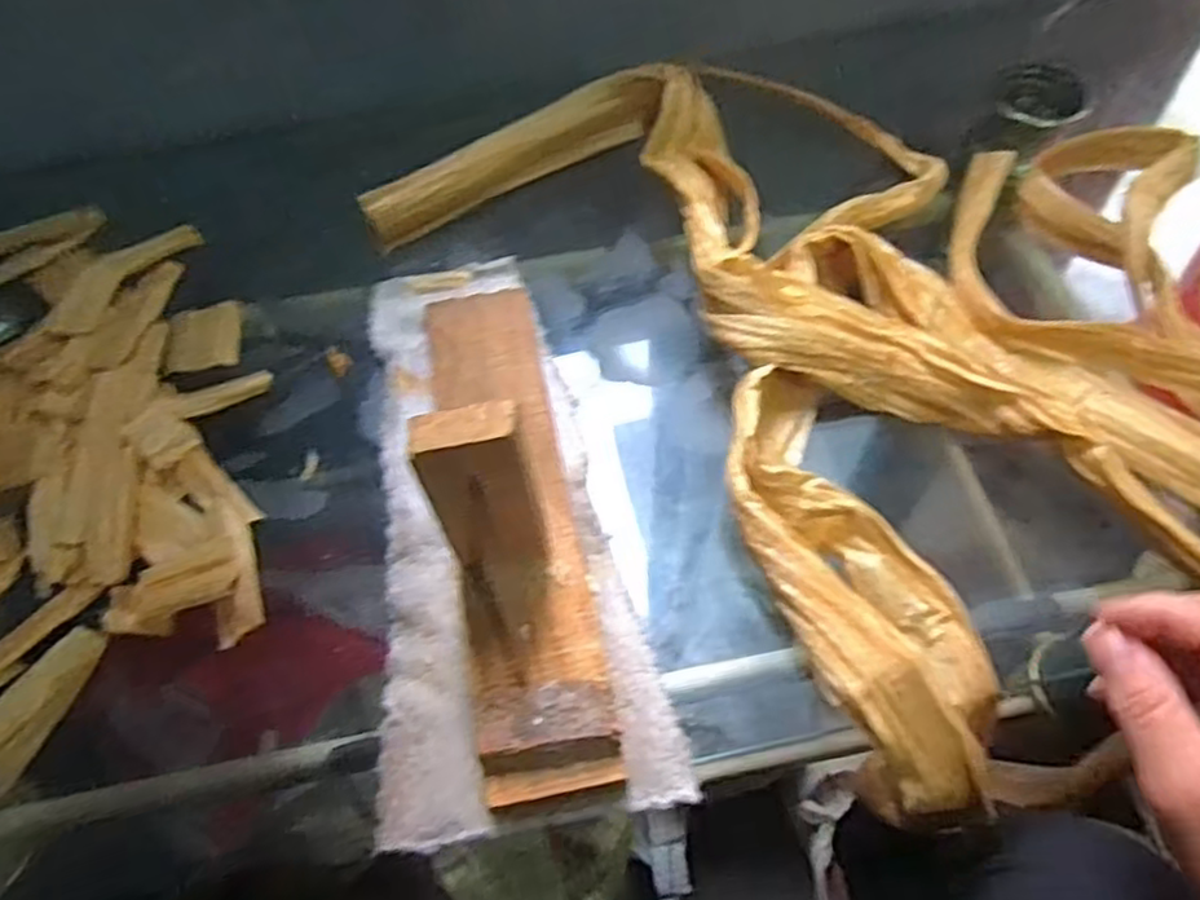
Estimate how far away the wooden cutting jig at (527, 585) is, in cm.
38.8
